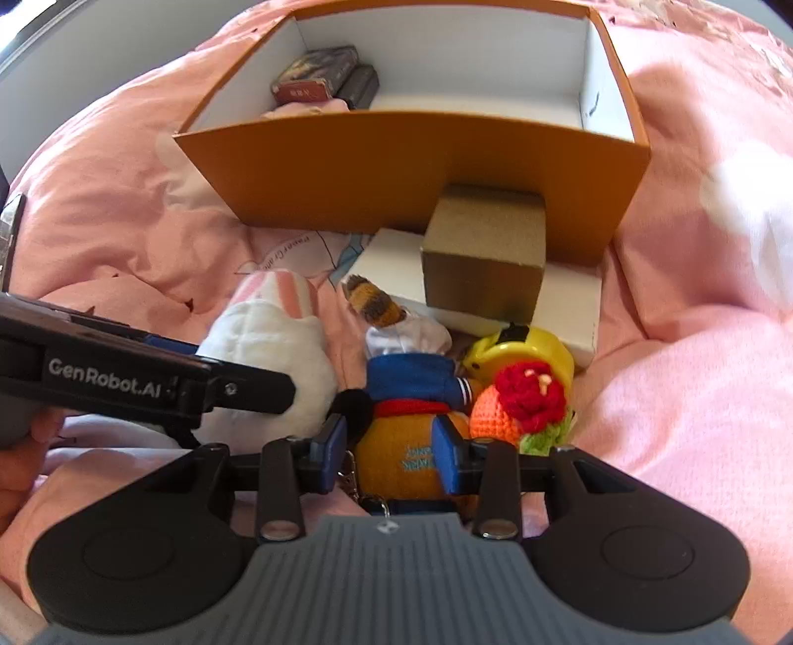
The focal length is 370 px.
Is the white box at column 568, row 303 farther from the right or left edge of the photo?
A: left
B: right
A: left
On a crowded shelf, which would be easier to squeeze into a gap, the red flower at column 530, row 390 or the brown cardboard cube at column 483, row 249?
A: the red flower
B: the brown cardboard cube
A: the red flower
